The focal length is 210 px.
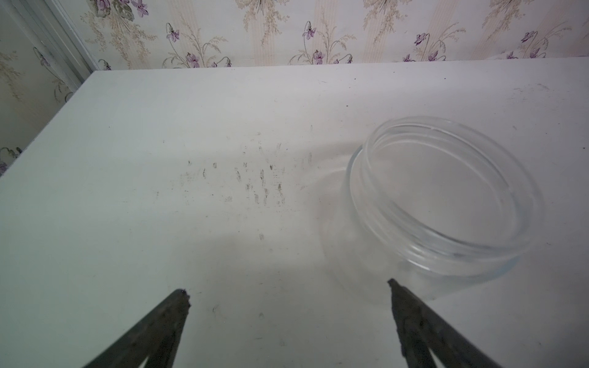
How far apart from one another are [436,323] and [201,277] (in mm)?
158

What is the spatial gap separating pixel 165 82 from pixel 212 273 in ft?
1.021

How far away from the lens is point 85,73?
362mm

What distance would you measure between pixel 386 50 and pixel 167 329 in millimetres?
499

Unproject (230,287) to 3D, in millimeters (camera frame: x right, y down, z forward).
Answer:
(-48, 78, 162)

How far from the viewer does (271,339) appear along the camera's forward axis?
144 millimetres

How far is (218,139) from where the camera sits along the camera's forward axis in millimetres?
260

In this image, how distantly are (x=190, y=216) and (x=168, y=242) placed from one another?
27mm

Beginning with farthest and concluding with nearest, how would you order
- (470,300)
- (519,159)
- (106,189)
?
(519,159) > (106,189) > (470,300)

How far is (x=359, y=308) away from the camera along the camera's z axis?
155 mm

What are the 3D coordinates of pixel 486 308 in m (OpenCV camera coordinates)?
(0.148, 0.089, 0.155)

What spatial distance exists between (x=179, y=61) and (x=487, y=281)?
0.510 metres

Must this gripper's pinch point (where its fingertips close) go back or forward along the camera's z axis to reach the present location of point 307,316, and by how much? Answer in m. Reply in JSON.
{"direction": "forward", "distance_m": 0.056}

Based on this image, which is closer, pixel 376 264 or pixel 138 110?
pixel 376 264

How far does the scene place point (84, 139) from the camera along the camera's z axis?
257 millimetres

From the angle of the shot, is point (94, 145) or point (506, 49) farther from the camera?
point (506, 49)

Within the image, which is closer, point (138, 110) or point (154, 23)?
point (138, 110)

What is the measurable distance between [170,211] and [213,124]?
125 mm

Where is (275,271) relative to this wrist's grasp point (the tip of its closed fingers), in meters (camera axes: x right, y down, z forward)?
(-0.012, 0.019, 0.074)

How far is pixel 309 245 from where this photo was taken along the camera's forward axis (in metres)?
0.182

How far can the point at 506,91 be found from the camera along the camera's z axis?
0.332 metres

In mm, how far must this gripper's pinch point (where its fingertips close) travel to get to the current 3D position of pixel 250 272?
83

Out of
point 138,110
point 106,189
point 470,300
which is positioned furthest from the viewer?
point 138,110

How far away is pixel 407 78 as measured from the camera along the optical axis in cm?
35.2

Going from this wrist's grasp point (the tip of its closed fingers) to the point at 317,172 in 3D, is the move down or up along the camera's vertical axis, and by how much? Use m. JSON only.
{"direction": "up", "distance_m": 0.060}

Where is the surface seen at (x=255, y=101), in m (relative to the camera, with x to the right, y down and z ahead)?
(-0.053, -0.111, 0.307)

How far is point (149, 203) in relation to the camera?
8.09 inches
